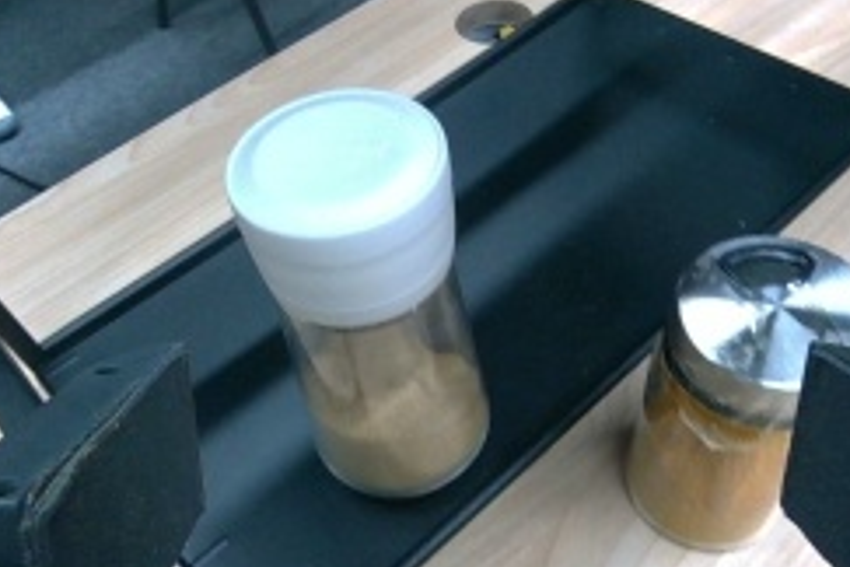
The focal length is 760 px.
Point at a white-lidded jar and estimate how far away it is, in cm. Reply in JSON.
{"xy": [369, 292], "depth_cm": 20.3}
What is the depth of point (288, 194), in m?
0.193
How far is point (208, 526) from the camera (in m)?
0.295
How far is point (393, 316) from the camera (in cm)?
21.4
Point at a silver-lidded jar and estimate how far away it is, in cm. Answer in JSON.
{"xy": [743, 390], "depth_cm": 20.7}
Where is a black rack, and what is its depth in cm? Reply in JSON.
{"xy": [669, 120], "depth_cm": 40.5}
